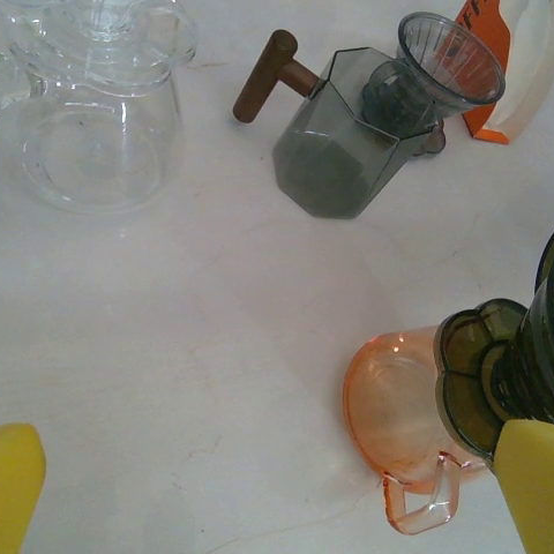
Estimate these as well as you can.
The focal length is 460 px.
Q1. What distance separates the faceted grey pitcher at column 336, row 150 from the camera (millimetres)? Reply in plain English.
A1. The camera is 307 mm from the faceted grey pitcher at column 336, row 150.

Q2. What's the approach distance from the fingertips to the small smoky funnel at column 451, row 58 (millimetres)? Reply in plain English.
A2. The small smoky funnel at column 451, row 58: 393 mm.

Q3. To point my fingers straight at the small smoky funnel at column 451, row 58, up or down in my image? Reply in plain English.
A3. Up, toward the small smoky funnel at column 451, row 58.

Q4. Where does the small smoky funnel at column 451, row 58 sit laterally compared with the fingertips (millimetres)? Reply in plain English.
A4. From here, 171 mm right.

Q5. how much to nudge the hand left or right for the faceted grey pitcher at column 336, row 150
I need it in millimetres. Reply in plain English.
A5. Around 47 mm right.

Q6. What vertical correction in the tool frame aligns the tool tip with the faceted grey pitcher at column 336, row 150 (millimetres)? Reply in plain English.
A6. Move 16 mm up.

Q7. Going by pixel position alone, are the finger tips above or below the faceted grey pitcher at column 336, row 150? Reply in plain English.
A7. In the camera image, the finger tips are below the faceted grey pitcher at column 336, row 150.

